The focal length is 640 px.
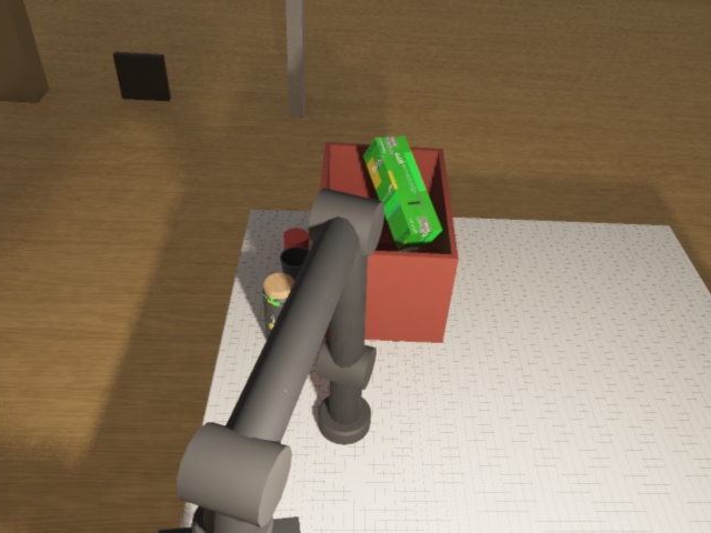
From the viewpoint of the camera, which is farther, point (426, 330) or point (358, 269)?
point (426, 330)

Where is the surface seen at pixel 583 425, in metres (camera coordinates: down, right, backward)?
(0.286, 0.409, -1.122)

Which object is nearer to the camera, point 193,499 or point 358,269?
point 193,499

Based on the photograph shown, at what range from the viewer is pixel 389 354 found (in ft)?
4.047

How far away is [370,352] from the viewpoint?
97.6 cm

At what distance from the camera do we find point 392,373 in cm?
119.8

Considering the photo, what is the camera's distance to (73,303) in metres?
2.307

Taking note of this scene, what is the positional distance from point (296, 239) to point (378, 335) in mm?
315

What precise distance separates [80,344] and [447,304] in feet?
4.813

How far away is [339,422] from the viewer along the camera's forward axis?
3.495ft

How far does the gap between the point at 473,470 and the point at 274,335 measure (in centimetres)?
56.0

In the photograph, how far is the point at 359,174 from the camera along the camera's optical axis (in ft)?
4.738

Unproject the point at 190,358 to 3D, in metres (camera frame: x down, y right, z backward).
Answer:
(0.303, -0.543, -2.135)

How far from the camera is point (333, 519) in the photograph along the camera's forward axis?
0.978 metres

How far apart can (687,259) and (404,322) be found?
2.505ft

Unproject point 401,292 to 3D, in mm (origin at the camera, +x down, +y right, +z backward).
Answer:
(48, 86, -1174)

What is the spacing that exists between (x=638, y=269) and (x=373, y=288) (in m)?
0.693

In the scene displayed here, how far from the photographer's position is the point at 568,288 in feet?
4.594

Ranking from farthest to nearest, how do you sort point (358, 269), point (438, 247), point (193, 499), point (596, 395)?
1. point (438, 247)
2. point (596, 395)
3. point (358, 269)
4. point (193, 499)

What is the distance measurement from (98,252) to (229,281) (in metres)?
0.541

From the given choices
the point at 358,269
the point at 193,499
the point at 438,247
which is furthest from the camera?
the point at 438,247

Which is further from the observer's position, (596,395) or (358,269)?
(596,395)

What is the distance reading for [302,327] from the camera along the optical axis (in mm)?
648
